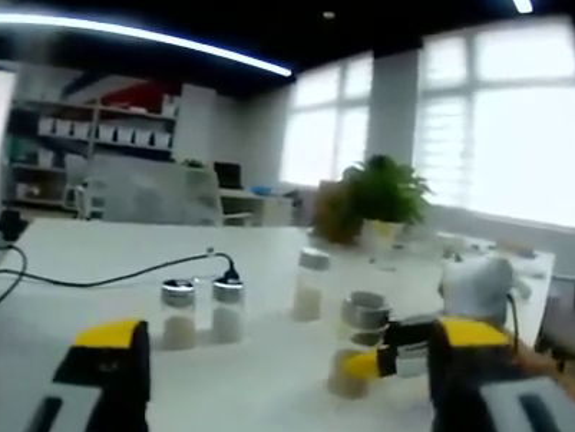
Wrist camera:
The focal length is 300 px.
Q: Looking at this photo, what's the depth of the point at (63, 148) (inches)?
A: Roughly 147.3 in
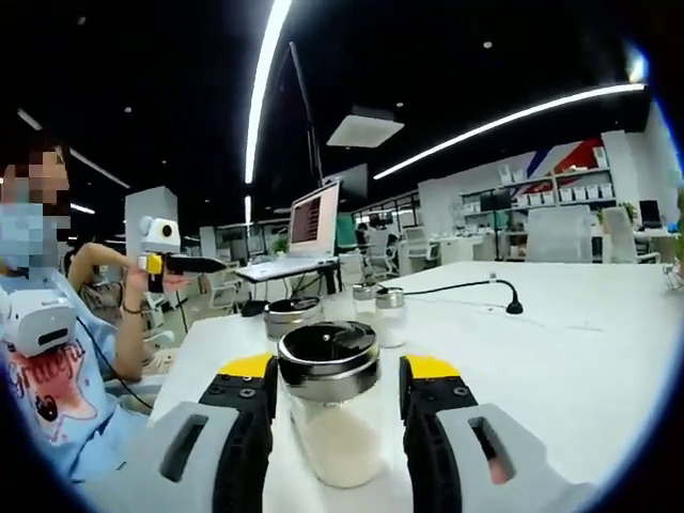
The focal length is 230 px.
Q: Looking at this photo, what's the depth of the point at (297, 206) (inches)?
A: Roughly 36.2 in
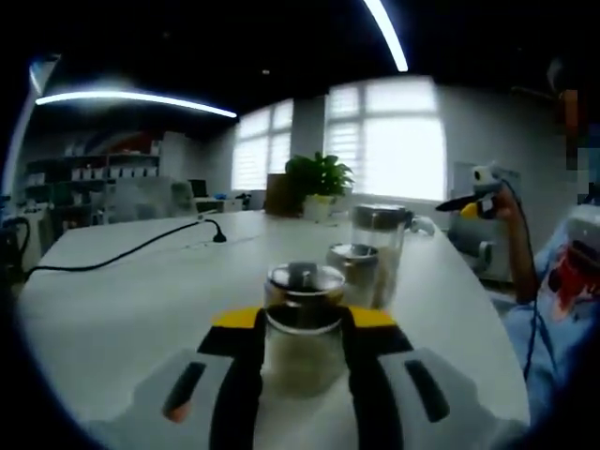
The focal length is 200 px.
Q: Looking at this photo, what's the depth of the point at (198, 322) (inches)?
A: Roughly 6.4 in
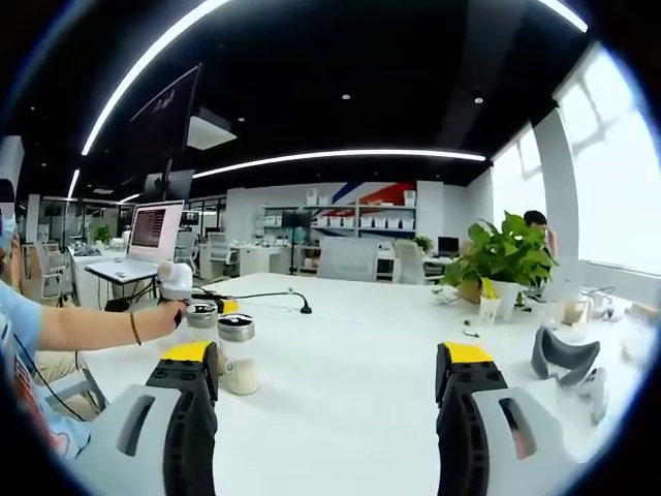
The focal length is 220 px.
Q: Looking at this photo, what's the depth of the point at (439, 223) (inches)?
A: Roughly 184.0 in
